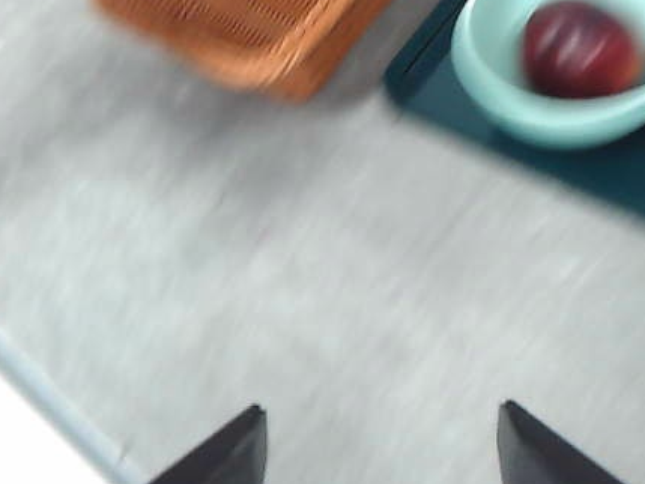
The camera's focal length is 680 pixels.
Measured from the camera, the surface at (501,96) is 32.3 centimeters away.
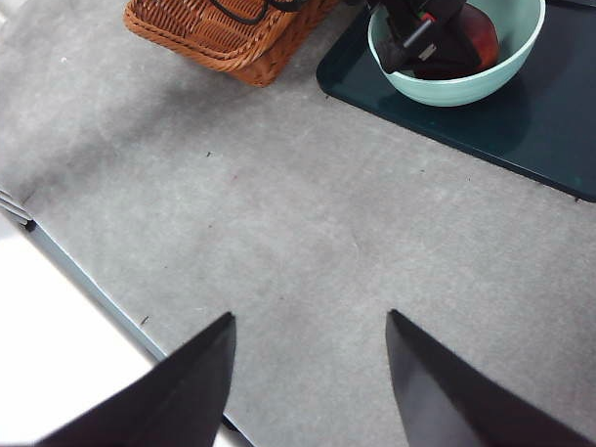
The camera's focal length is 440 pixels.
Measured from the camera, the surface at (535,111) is 31.9 centimeters away.
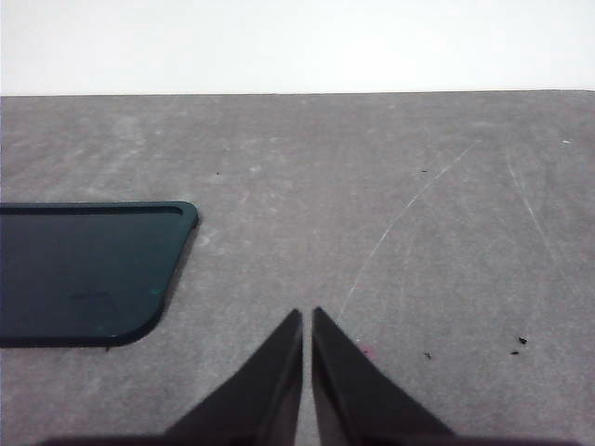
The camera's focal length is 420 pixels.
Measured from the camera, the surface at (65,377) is 24.1 centimeters away.
